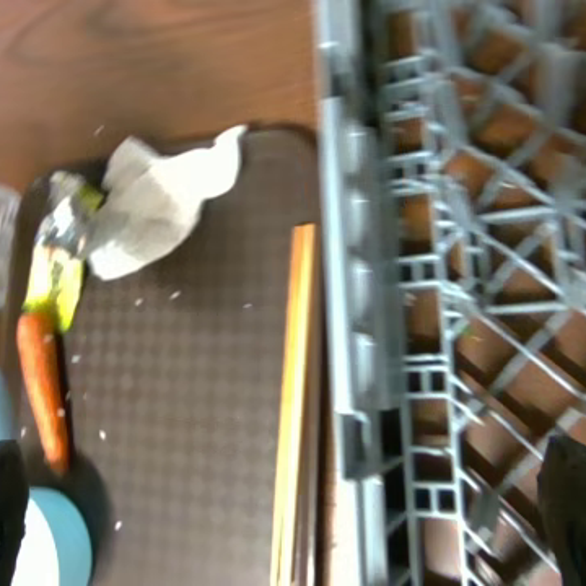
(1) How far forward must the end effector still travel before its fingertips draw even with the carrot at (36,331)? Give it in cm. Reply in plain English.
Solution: The carrot at (36,331) lies ahead of the gripper tips, along the gripper axis, by 30.9 cm.
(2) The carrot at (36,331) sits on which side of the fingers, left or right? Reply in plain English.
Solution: Horizontally, the carrot at (36,331) is offset from the gripper to the left.
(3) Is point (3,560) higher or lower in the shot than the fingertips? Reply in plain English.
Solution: In the shot, point (3,560) appears lower than the fingertips.
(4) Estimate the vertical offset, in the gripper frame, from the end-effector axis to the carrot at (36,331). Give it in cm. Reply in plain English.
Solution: The TCP, moving up or down in the tool frame to center on the carrot at (36,331), needs to go 14.1 cm down.
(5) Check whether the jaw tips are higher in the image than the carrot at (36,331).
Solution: No.
